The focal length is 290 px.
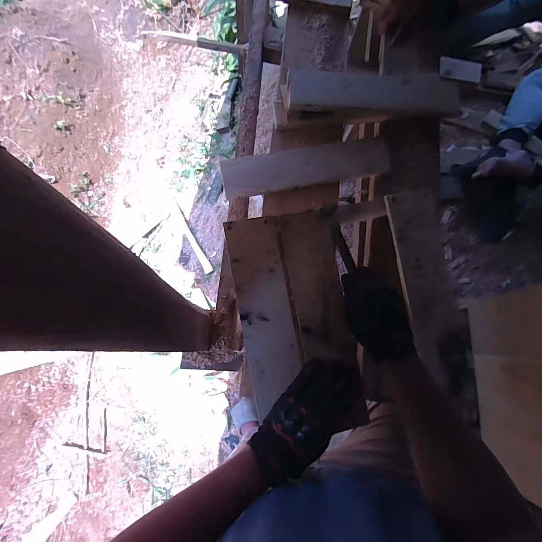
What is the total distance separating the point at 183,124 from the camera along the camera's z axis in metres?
2.155

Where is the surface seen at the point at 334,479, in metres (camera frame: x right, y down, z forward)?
(0.095, 0.308, 0.424)

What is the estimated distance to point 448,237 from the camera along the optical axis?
4.465ft

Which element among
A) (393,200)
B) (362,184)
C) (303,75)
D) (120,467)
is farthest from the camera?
(120,467)

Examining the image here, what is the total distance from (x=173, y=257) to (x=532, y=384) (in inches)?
67.38

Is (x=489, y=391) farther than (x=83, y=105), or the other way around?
(x=83, y=105)

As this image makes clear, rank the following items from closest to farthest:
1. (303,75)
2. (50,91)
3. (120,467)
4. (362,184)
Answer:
(303,75)
(362,184)
(120,467)
(50,91)

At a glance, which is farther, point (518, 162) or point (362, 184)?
point (518, 162)

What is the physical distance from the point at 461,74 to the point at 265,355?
1.811 m

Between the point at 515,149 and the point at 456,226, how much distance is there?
0.397m

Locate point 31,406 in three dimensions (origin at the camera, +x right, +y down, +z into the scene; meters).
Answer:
(-1.304, 0.734, 1.554)

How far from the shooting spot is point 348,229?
0.790 m

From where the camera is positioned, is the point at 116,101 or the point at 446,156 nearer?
the point at 446,156

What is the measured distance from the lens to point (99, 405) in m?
1.554

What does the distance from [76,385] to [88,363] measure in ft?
0.406

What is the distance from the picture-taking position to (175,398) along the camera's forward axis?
1.507 m

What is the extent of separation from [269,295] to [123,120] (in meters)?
2.383

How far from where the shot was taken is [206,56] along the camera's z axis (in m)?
2.316

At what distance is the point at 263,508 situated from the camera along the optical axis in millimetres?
349

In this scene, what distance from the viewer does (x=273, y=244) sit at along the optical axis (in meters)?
0.507

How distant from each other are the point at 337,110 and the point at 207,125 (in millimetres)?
1563

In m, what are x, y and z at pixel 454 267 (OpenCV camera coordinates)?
(0.855, -0.016, 1.334)

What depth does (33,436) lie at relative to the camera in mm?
1523
